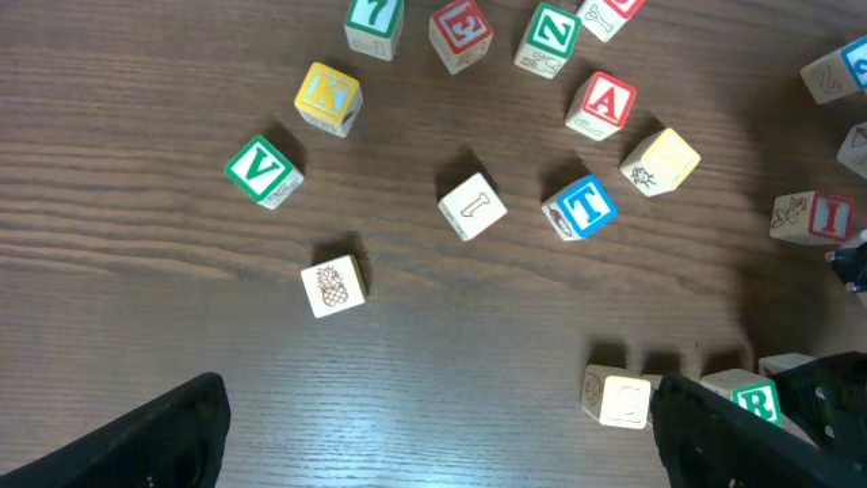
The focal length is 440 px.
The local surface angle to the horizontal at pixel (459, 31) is 1°.
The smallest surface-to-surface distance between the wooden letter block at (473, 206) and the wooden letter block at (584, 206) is 3.0 centimeters.
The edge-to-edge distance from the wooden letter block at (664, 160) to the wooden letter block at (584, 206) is 2.9 centimeters.
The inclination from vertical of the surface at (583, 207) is 89°.
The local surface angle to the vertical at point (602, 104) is 88°.
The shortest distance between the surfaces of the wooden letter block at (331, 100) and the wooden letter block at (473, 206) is 7.2 centimeters.
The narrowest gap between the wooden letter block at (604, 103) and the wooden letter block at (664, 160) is 1.7 centimeters.
